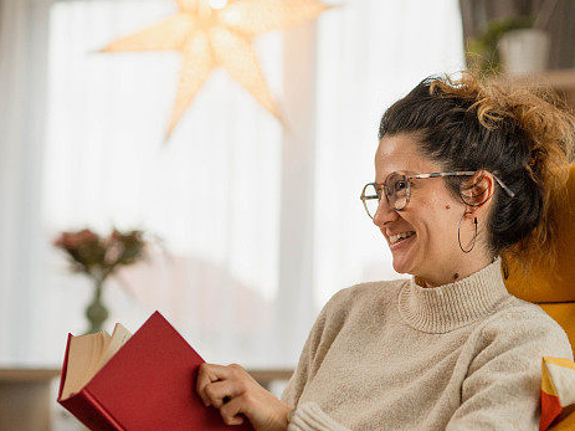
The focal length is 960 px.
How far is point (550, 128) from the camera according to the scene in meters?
1.48

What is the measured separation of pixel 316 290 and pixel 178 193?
0.64m

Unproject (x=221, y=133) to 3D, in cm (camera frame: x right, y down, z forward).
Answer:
(-24, -30, 353)

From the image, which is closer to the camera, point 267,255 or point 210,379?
point 210,379

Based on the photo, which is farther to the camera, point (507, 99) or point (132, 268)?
point (132, 268)

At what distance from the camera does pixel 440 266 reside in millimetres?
1454

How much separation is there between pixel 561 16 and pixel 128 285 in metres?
1.79

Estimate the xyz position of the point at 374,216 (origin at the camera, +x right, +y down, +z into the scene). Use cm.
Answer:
(14, 0, 150)

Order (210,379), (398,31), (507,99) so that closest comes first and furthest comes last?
1. (210,379)
2. (507,99)
3. (398,31)

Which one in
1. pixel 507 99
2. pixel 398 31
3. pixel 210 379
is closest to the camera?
pixel 210 379

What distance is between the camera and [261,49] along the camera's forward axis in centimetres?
352

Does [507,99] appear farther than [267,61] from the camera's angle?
No

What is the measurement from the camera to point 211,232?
350 cm

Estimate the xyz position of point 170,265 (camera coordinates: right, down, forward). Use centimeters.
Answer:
(-42, 18, 353)

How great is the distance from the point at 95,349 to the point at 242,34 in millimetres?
1784

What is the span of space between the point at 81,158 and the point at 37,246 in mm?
378

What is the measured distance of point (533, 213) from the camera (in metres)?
1.48

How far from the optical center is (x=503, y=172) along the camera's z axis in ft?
4.77

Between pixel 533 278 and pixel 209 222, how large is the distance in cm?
205

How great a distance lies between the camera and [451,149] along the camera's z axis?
1.44 m

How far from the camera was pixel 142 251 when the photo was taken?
318 centimetres

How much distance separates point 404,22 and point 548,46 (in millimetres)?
581

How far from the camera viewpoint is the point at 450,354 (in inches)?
53.3
